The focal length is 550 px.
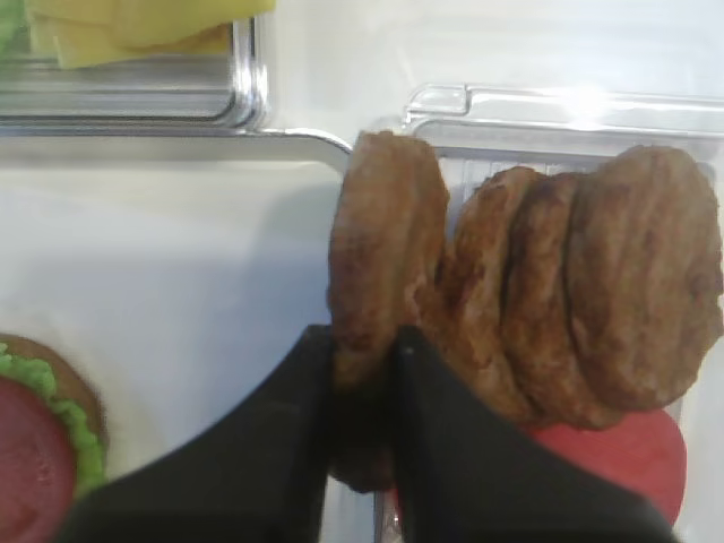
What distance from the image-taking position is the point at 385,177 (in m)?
0.115

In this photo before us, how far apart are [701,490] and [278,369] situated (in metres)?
0.236

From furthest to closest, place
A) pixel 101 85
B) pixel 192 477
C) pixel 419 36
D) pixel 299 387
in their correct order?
1. pixel 419 36
2. pixel 101 85
3. pixel 299 387
4. pixel 192 477

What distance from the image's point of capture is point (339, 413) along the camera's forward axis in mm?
114

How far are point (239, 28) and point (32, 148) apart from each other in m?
0.119

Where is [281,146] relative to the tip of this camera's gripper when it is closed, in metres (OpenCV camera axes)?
(-0.033, -0.068, 0.097)

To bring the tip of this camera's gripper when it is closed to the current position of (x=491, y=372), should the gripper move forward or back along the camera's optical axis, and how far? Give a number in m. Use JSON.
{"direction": "forward", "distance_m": 0.045}

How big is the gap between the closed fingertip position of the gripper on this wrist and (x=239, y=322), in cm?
13.2

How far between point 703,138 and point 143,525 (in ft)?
0.788

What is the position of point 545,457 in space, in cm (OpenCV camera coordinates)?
(2.2, 2.5, 6.8)

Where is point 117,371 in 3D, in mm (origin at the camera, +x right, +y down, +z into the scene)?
(-111, 52, 248)

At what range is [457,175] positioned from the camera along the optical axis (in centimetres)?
22.7

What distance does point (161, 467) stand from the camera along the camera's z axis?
6.4 centimetres

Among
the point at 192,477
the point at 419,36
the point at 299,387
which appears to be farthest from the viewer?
the point at 419,36

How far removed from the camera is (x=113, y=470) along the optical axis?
255 mm

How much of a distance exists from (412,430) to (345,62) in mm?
177

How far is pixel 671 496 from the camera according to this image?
0.222 meters

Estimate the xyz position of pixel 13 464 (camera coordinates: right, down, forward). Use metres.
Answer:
(-0.143, 0.085, 0.225)

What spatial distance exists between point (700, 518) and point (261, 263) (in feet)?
0.737

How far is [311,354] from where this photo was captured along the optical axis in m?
0.101

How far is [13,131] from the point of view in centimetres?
20.3

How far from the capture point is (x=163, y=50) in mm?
194

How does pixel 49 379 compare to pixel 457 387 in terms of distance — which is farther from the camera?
pixel 49 379

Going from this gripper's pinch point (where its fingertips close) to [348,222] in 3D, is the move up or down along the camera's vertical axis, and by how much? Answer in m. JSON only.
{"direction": "up", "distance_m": 0.032}

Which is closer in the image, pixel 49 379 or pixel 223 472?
pixel 223 472

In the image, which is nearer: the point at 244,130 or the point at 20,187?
the point at 244,130

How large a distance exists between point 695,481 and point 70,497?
0.267m
